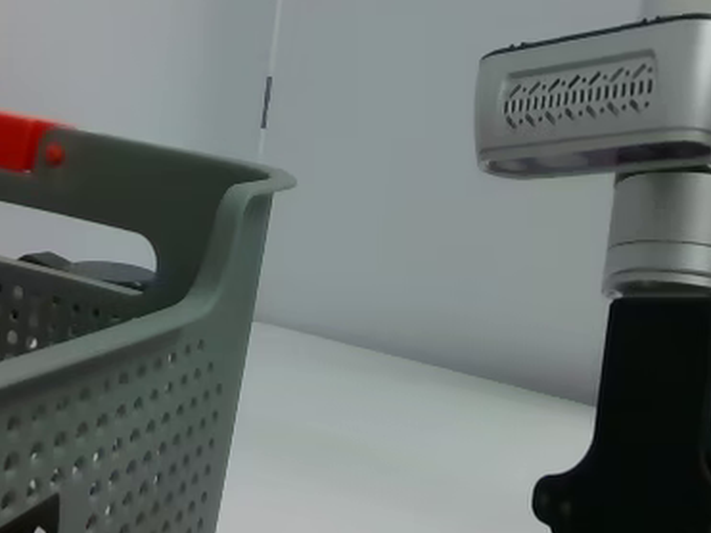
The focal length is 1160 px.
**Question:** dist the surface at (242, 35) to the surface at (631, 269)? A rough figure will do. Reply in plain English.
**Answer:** 55 centimetres

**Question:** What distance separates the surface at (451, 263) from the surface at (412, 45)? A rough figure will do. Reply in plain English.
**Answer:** About 18 centimetres.

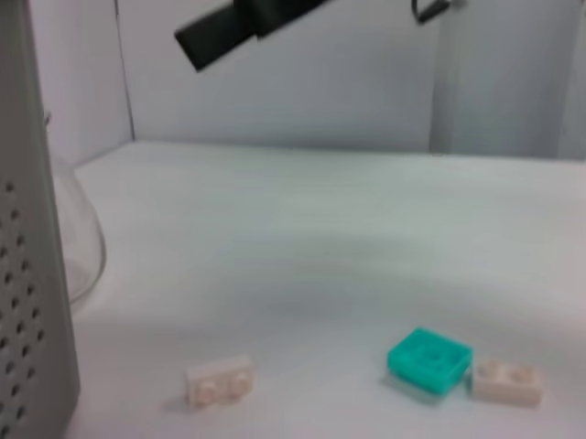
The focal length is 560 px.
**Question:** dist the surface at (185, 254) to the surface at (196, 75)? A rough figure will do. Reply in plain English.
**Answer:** 37 centimetres

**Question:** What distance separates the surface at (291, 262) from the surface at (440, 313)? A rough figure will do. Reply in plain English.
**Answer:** About 11 centimetres.

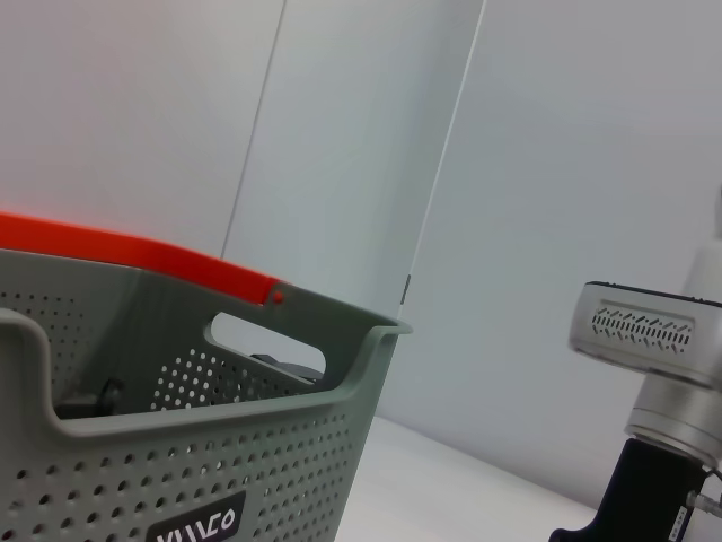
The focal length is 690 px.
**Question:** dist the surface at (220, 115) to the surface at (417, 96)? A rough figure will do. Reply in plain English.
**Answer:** 35 centimetres

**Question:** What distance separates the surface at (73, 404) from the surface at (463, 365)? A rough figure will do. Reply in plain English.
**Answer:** About 55 centimetres.

